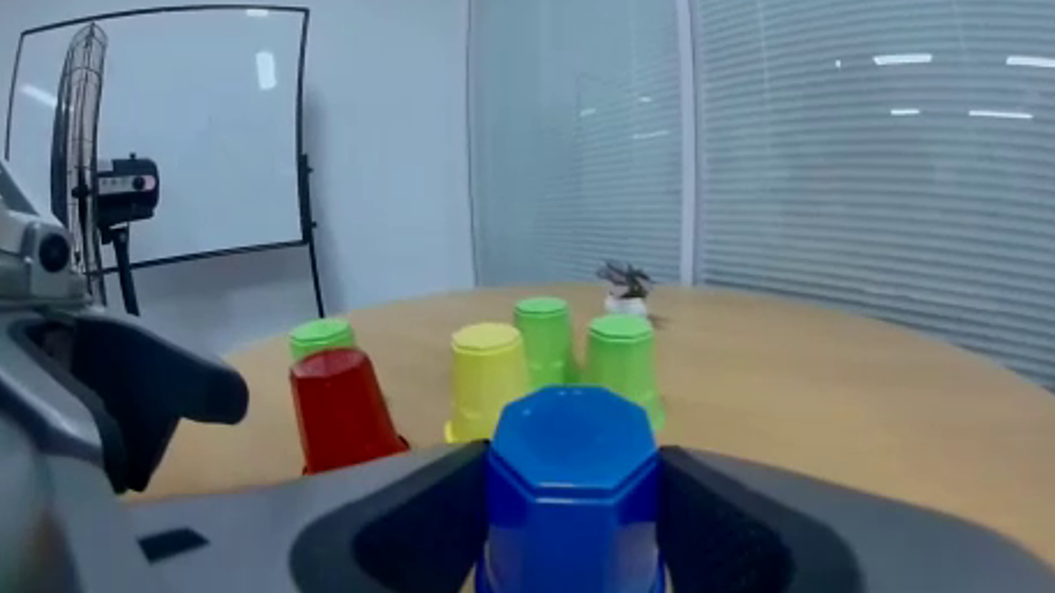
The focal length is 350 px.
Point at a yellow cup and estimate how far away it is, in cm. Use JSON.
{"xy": [488, 347], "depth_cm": 21.6}
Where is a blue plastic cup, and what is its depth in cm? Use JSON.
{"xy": [569, 573], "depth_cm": 7.3}
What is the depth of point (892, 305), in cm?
49.2
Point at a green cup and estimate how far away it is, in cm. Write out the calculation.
Location: (622, 340)
Endpoints: (582, 379), (653, 369)
Span in pixels = sqrt((653 - 582)**2 + (379 - 369)**2) = 72 px
Actual span ~ 5.1 cm
Depth = focal length * actual span / span in pixels = 350 * 5.1 / 72 = 24.8 cm
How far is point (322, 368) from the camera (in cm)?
16.9
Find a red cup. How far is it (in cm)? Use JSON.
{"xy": [345, 421], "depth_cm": 16.6}
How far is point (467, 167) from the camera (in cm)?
153.8
